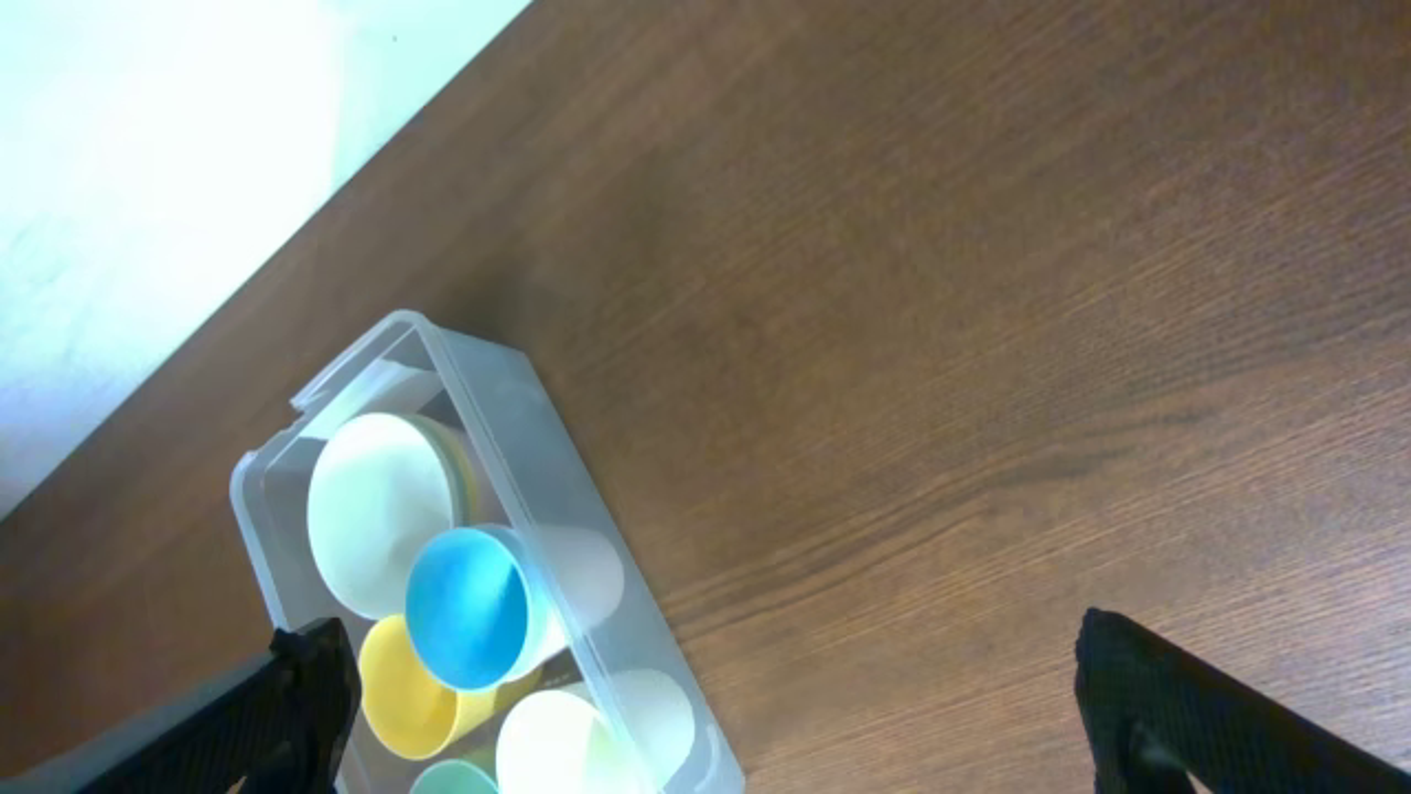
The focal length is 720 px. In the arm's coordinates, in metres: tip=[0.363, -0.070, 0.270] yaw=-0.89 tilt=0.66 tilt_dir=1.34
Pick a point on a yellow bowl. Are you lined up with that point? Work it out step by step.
Yellow bowl: pixel (419, 713)
Going straight down, the gripper lands at: (947, 509)
Offset right in the image ~ -0.267 m
Offset up in the image ~ -0.116 m
Image right, in the arm's axes = (cos(yaw), sin(yaw)) = (cos(-0.89), sin(-0.89)) = (0.629, -0.777)
Image up, in the arm's axes = (-sin(yaw), cos(yaw)) = (0.777, 0.629)
Move = offset right * image right + offset up * image up = -0.267 * (0.629, -0.777) + (-0.116) * (0.777, 0.629) = (-0.258, 0.134) m
Goal = tip + move = (0.363, -0.070) + (-0.258, 0.134) = (0.105, 0.064) m
Length of the move = sqrt((-0.258)**2 + 0.134**2) = 0.291 m
Lined up (within 0.02 m)? 0.291 >= 0.02, so no
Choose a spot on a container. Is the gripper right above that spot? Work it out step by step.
Container: pixel (464, 398)
Going straight down, the gripper lands at: (947, 509)
Offset right in the image ~ -0.225 m
Offset up in the image ~ 0.053 m
Image right, in the arm's axes = (cos(yaw), sin(yaw)) = (cos(-0.89), sin(-0.89)) = (0.629, -0.777)
Image up, in the arm's axes = (-sin(yaw), cos(yaw)) = (0.777, 0.629)
Move = offset right * image right + offset up * image up = -0.225 * (0.629, -0.777) + 0.053 * (0.777, 0.629) = (-0.100, 0.208) m
Goal = tip + move = (0.363, -0.070) + (-0.100, 0.208) = (0.263, 0.138) m
Length of the move = sqrt((-0.100)**2 + 0.208**2) = 0.231 m
Lined up (within 0.02 m)? 0.231 >= 0.02, so no
